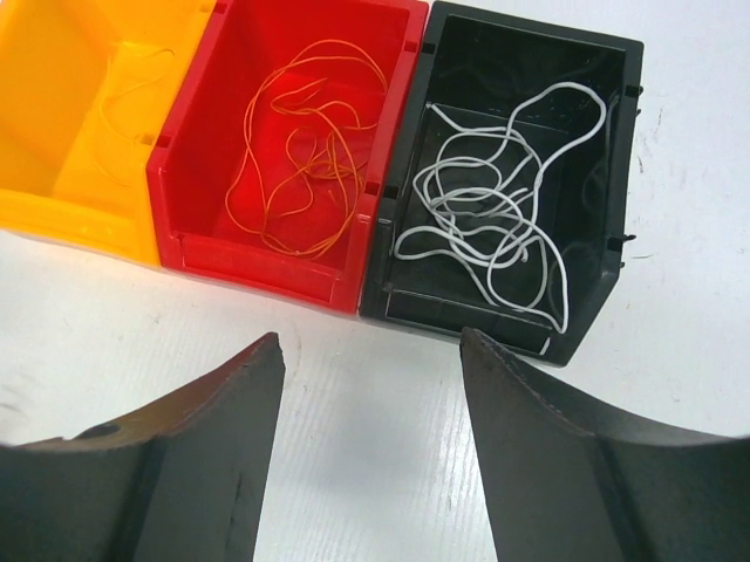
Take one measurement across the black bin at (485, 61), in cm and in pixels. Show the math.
Actual span ≈ 11.8 cm
Opposite edges: (391, 160), (624, 208)
Span in pixels = sqrt((624 - 391)^2 + (208 - 160)^2) = 238 px
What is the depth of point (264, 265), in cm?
25.4
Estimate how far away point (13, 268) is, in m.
0.300
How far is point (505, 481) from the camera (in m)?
0.103
